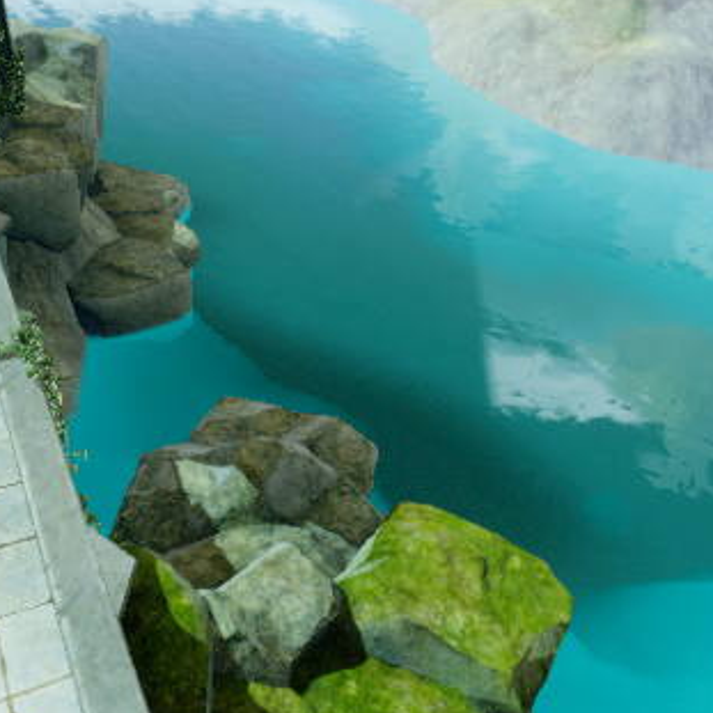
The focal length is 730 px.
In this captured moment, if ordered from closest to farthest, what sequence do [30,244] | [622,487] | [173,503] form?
[173,503] → [30,244] → [622,487]

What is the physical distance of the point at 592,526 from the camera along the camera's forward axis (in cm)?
2570

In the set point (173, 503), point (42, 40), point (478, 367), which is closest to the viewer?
point (173, 503)

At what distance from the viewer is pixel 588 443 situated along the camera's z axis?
3360 centimetres

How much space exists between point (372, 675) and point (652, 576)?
1509cm

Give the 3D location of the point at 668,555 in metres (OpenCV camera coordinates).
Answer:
(9.89, 6.34, 25.93)

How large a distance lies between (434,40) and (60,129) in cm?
3796

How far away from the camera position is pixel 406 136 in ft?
148

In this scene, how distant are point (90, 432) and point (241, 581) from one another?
7867 millimetres

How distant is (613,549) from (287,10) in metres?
51.0

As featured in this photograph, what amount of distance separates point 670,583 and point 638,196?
78.6 feet

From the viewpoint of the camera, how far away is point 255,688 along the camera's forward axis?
1122 centimetres

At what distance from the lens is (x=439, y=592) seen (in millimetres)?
13237

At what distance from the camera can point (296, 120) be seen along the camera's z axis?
48.0 metres

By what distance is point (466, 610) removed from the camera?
43.2 feet

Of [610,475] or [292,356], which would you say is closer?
[610,475]

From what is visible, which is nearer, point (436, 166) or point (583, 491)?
point (583, 491)

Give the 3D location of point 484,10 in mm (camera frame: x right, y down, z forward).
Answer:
(8480, -23619, 49632)

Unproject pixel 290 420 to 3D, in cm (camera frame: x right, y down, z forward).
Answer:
(-183, 162, 1928)

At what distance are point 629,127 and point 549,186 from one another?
6.34 meters

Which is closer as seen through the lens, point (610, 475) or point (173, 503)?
point (173, 503)

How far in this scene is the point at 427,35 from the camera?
175 ft

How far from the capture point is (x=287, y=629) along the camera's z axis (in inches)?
479
